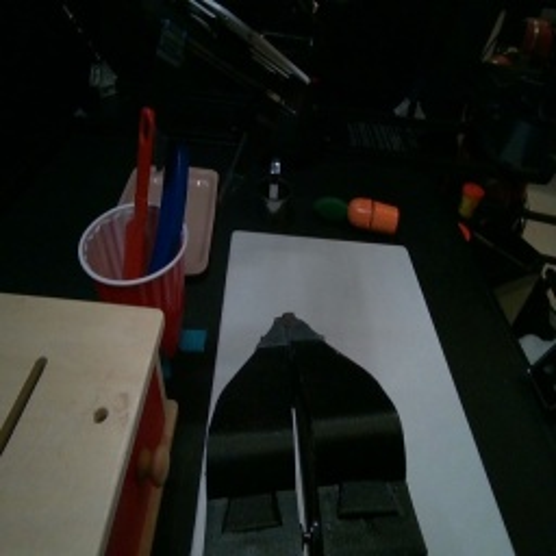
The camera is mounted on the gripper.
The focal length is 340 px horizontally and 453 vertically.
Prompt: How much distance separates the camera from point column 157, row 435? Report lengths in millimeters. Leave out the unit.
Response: 271

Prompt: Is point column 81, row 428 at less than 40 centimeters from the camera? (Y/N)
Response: Y

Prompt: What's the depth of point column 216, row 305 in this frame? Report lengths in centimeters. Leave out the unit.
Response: 40.2

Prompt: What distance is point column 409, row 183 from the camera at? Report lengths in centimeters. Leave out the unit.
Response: 59.7

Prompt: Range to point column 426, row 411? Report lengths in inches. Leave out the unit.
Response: 13.5

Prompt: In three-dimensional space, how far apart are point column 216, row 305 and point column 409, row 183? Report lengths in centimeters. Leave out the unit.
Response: 39.1

